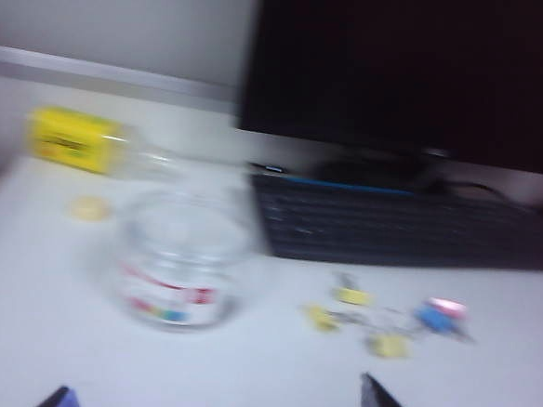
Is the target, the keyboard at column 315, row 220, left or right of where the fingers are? right
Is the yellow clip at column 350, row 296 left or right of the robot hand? right
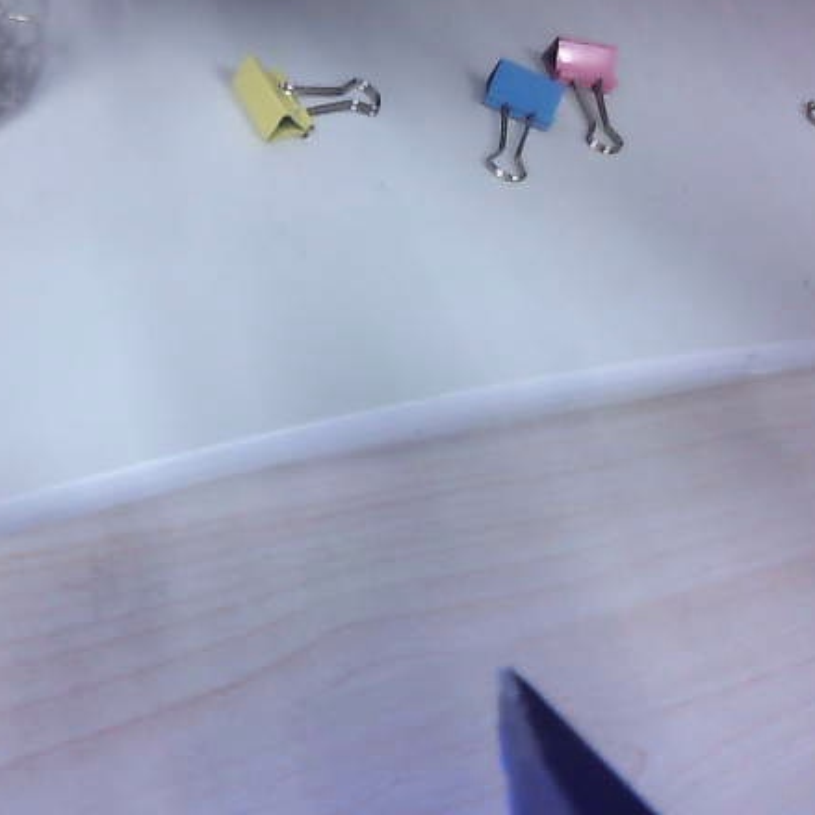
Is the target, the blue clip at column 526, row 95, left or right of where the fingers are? right
